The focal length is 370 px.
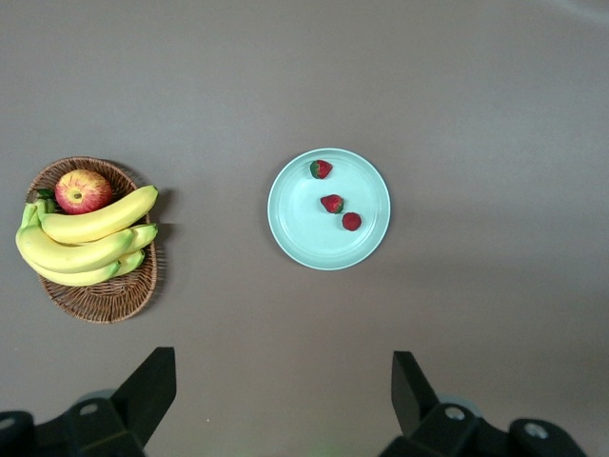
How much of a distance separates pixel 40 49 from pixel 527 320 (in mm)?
936

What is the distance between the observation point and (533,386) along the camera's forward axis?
0.674m

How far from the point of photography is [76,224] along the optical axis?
0.542 m

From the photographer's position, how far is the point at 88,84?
59.1cm

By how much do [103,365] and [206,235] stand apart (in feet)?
1.039

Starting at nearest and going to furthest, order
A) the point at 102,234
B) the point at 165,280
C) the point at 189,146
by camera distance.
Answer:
the point at 102,234 → the point at 189,146 → the point at 165,280

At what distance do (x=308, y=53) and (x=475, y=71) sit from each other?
268 millimetres

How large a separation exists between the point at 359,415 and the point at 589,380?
428 mm

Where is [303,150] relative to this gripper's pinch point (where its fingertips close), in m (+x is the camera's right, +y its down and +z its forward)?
(0.003, -0.197, 0.445)

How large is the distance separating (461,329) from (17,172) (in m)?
0.814

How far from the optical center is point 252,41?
58.0 cm

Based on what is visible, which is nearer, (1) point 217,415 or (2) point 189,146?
(2) point 189,146

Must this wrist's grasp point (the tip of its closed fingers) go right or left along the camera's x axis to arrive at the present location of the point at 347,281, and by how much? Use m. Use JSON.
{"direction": "right", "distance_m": 0.081}

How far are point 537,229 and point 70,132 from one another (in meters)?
0.803

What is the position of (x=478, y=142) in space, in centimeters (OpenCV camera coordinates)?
(28.1, -14.9, 60.4)

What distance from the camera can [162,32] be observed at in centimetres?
57.8

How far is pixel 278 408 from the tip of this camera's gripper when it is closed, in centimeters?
58.9

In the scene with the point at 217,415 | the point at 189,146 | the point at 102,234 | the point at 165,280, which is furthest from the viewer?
the point at 217,415

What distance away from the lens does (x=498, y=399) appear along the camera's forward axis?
679mm

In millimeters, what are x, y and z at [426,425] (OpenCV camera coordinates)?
(33, 53, 100)

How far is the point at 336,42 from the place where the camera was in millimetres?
580

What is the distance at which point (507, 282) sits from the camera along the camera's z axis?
64.4 cm

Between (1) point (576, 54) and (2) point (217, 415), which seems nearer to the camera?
(1) point (576, 54)

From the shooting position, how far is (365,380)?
675 mm

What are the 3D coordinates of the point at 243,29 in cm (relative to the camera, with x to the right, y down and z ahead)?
(-10.1, -32.1, 57.7)

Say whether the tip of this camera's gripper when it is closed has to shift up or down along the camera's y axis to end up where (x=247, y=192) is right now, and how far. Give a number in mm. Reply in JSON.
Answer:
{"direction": "up", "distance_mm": 129}

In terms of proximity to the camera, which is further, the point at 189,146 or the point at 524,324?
the point at 524,324
